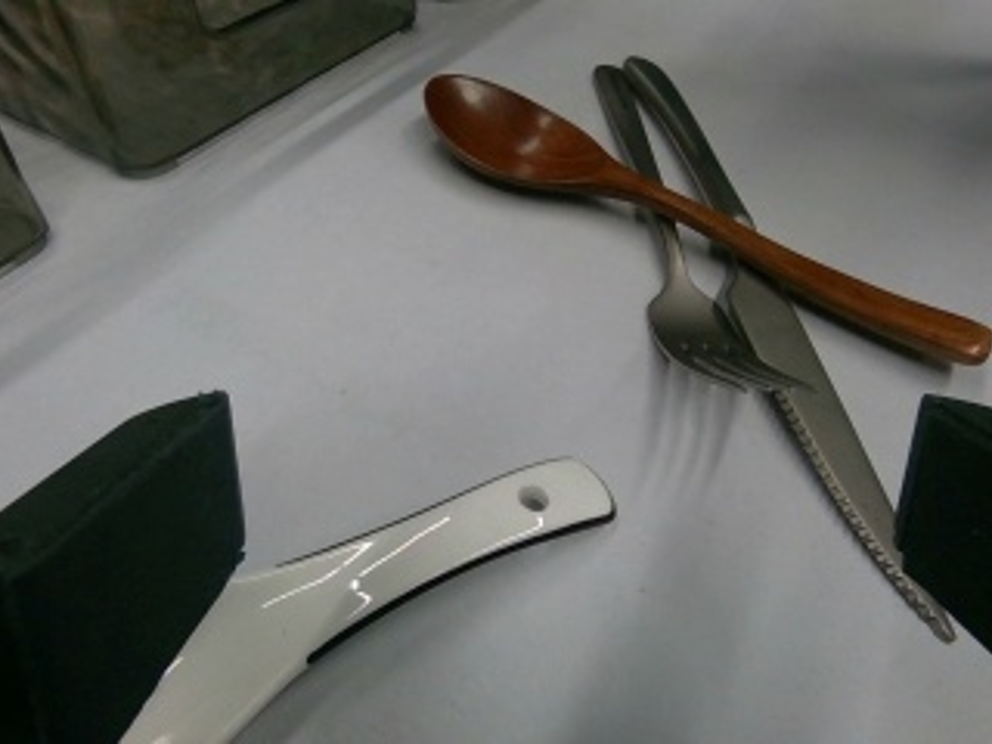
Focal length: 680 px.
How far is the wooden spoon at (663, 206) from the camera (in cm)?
19.7
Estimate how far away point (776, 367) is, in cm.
17.3
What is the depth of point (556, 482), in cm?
15.1
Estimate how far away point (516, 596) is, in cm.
13.4
